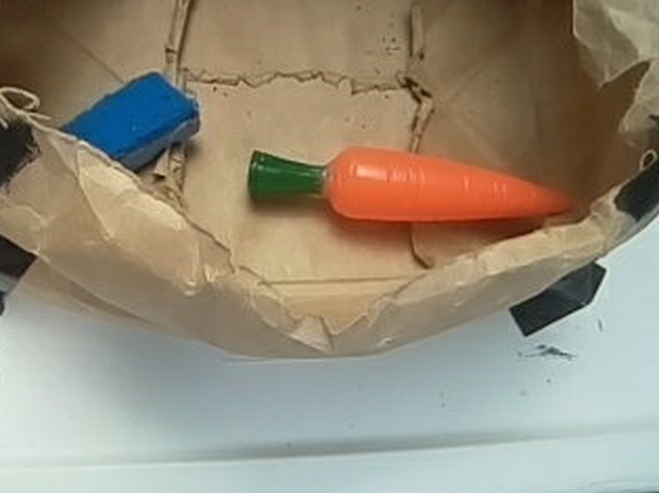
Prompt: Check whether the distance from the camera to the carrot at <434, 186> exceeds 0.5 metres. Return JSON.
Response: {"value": false}

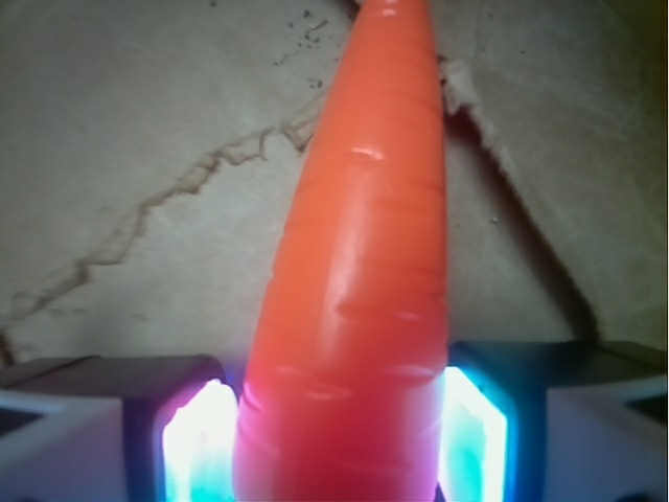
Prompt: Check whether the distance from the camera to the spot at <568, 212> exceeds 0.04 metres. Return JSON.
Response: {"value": true}

